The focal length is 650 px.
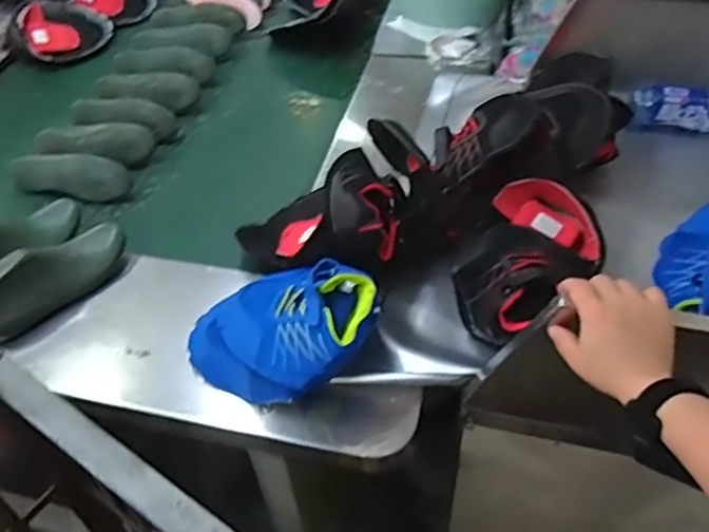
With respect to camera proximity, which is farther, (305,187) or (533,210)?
(305,187)

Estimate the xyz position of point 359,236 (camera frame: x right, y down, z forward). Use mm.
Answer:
(6, -37, 828)

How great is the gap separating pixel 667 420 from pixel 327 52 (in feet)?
3.531

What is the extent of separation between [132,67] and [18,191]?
0.362m

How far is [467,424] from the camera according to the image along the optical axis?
79.7 cm

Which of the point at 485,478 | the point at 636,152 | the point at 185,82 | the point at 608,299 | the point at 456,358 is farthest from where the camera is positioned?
the point at 185,82

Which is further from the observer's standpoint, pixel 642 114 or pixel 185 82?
pixel 185 82

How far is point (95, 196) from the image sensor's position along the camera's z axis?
108.7 cm

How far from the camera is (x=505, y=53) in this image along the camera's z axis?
1.384m

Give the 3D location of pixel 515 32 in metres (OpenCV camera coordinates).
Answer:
(0.336, -0.488, 1.364)

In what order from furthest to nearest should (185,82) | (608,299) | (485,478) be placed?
(185,82)
(485,478)
(608,299)

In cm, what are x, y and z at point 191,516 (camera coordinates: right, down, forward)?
(-15.2, 23.3, 60.9)

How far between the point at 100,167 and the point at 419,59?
2.178ft

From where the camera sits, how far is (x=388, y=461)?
2.562 ft

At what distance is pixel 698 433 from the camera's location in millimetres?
466

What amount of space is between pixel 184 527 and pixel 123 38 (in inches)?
46.41

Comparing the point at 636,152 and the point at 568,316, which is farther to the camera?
the point at 636,152

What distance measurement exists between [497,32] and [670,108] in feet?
1.587

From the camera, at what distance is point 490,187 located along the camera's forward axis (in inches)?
40.31

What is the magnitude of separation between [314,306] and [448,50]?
78.7 centimetres

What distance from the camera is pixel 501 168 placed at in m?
1.017

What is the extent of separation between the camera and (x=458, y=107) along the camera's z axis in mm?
1188

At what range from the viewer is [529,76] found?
1162 mm
